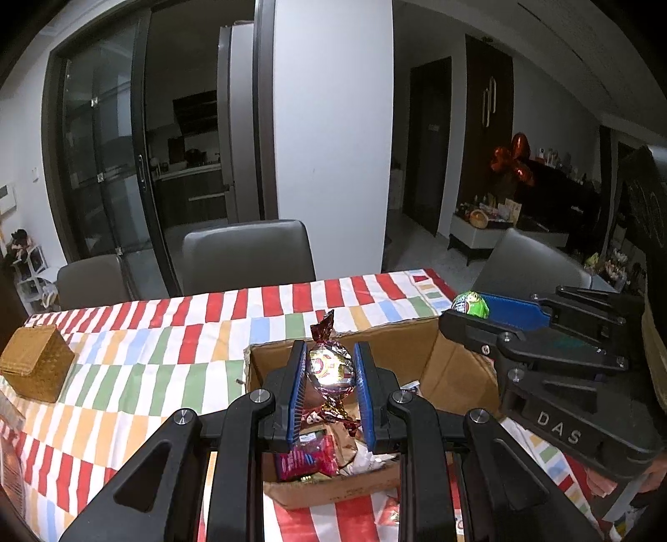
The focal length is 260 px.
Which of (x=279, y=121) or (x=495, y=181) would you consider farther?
(x=495, y=181)

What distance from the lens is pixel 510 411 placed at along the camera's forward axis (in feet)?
0.227

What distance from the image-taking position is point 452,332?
0.428ft

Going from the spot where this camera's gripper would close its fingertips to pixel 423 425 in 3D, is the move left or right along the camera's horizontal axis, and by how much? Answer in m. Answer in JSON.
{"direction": "right", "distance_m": 0.029}

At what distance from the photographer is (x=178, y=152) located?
8.802 ft

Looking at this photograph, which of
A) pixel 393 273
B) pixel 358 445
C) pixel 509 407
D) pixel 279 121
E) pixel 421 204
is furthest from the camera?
pixel 421 204

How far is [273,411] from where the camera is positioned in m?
0.080

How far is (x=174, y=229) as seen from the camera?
2889mm

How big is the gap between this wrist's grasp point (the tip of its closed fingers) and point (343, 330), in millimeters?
357

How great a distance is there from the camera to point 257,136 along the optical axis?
106.0 centimetres

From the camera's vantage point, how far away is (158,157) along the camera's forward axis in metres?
2.622

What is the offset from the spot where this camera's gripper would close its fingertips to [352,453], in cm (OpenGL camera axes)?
(2.7, -17.3, -13.3)

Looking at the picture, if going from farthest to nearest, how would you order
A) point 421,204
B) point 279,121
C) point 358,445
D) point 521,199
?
1. point 421,204
2. point 521,199
3. point 279,121
4. point 358,445

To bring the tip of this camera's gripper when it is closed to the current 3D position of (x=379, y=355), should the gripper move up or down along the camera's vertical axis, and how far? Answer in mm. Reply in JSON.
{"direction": "down", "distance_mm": 51}

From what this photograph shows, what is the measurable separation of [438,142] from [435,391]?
2.851 metres

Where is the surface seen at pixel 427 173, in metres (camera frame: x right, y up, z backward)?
(1.161, 1.316, -2.693)

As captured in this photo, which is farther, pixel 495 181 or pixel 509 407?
pixel 495 181

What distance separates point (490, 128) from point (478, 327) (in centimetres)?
268.2

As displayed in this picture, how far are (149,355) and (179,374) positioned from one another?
0.099 m

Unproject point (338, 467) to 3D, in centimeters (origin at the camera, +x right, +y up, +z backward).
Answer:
(1.0, -22.0, -25.1)

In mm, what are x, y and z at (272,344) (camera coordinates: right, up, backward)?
(-59, -61, -251)

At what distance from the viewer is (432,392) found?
320 millimetres

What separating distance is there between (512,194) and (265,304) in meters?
2.730

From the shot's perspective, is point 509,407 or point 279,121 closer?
point 509,407

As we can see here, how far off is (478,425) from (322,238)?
136.3cm

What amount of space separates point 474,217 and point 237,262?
210.5cm

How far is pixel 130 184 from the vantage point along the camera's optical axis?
1.071 m
